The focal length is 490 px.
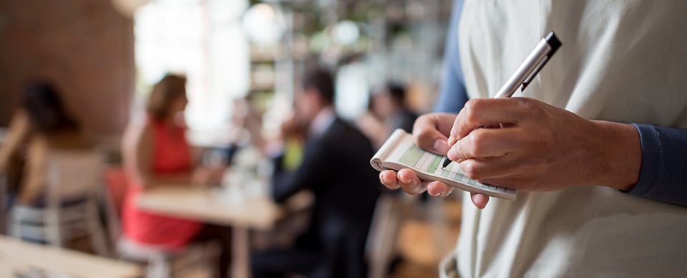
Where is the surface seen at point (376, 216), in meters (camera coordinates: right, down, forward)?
(0.26, 0.63, 3.96)

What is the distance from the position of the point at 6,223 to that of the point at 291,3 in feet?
13.3

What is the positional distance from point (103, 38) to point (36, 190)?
3.05 m

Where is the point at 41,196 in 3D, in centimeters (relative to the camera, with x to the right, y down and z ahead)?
(-229, 44, 368)

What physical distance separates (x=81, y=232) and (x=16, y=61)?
3145 millimetres

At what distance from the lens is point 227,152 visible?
465 cm

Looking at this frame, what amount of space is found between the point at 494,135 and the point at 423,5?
7.31 metres

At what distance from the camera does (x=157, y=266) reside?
9.39 ft

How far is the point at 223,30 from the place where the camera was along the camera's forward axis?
23.7 feet

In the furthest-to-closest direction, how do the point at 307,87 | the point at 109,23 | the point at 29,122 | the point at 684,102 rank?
1. the point at 109,23
2. the point at 29,122
3. the point at 307,87
4. the point at 684,102

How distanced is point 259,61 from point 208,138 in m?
1.83

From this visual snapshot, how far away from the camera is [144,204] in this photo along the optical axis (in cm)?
272

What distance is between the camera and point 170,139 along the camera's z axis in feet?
10.2

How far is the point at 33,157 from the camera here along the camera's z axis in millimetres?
3586

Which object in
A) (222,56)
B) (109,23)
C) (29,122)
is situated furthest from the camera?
(222,56)

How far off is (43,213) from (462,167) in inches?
157

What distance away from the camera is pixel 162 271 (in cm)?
284

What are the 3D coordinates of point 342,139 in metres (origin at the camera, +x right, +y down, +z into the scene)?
(-0.01, 0.00, 2.67)

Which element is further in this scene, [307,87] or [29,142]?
[29,142]

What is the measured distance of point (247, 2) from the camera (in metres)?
5.70

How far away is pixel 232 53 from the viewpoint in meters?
7.46

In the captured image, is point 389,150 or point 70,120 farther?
point 70,120

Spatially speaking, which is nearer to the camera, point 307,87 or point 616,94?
point 616,94
